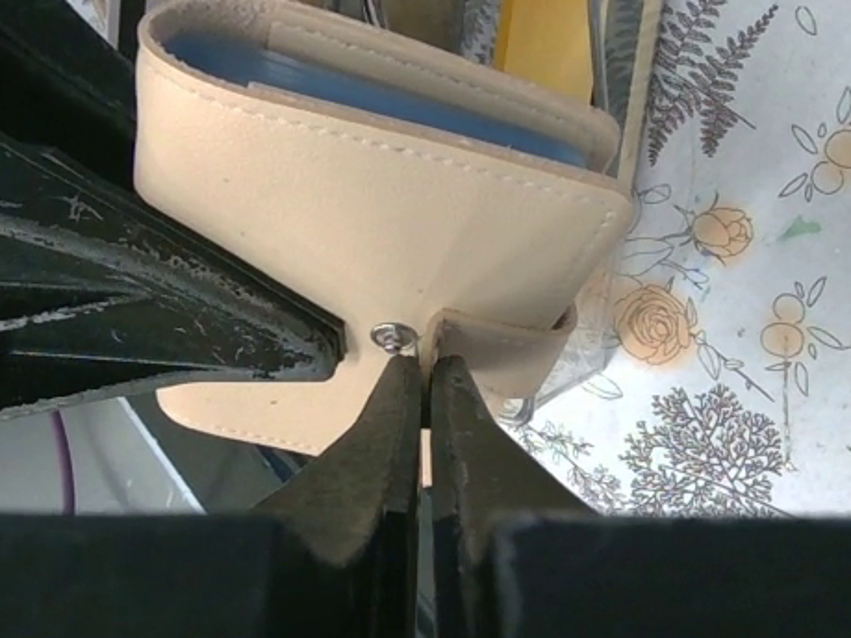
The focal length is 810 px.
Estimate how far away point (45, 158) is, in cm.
12.7
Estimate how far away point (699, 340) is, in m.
0.267
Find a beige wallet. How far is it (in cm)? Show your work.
Location: (427, 229)
Opposite edges: (181, 222), (626, 228)
Span in the image = √((626 − 181)² + (228 − 222)²) = 445 px
True span ≈ 7.3 cm
Depth = focal length × true span / span in the image = 810 × 7.3 / 445 = 13.3 cm
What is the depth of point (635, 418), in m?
0.283
